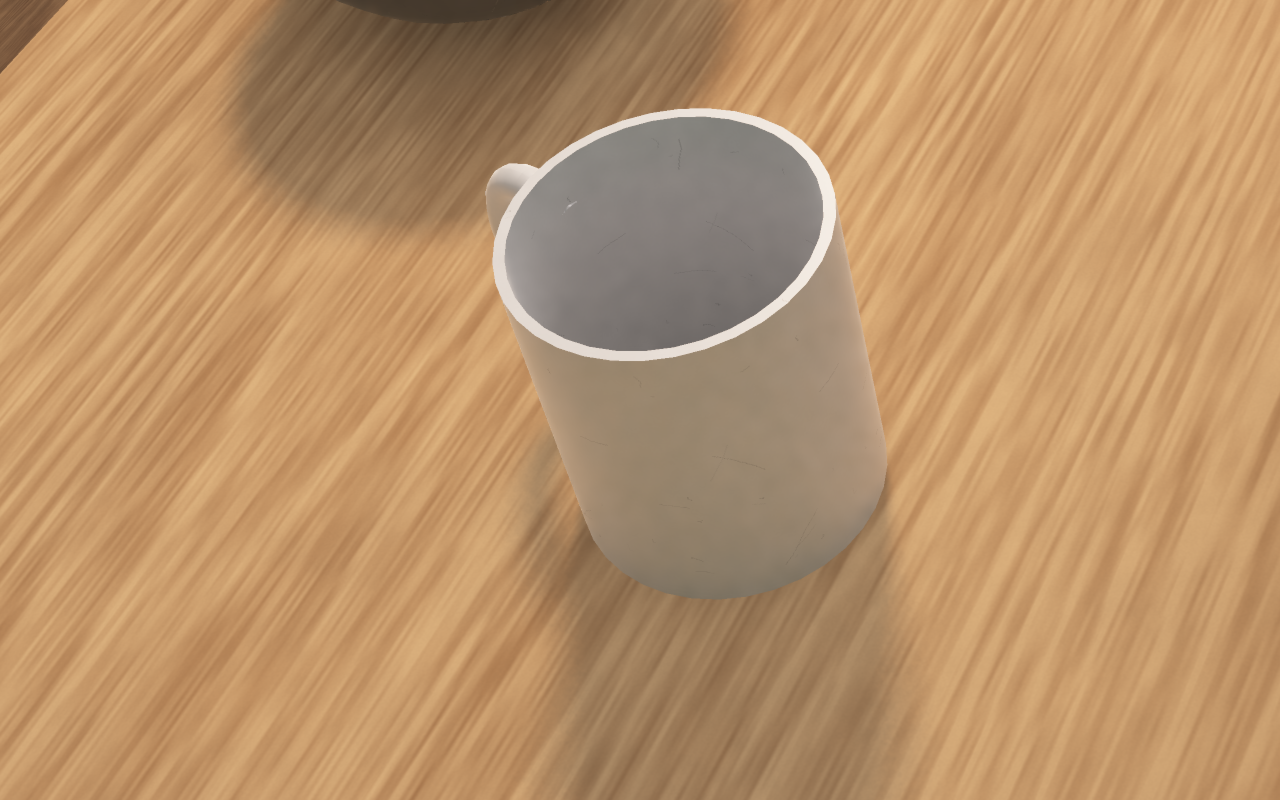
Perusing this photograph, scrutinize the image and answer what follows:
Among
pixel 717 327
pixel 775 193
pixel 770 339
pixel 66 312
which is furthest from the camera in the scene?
pixel 66 312

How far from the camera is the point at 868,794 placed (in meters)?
0.531

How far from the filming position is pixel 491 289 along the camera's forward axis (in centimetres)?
67.0

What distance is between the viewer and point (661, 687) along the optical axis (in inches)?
22.20

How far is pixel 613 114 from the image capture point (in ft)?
2.331

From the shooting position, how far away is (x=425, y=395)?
0.648 metres

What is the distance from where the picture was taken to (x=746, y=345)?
1.675 ft

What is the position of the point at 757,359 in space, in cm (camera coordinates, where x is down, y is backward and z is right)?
(-0.9, -51.5, 2.7)

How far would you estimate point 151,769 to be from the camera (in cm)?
58.1

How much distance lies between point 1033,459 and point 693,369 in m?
0.120

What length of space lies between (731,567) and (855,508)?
36 mm

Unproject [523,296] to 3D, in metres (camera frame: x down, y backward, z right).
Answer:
(-0.026, -0.555, -0.029)

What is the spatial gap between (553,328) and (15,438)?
19.3cm

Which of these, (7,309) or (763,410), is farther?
(7,309)

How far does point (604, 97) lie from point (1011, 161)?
137 millimetres

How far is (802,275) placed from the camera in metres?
0.515

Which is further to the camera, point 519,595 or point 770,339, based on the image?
point 519,595
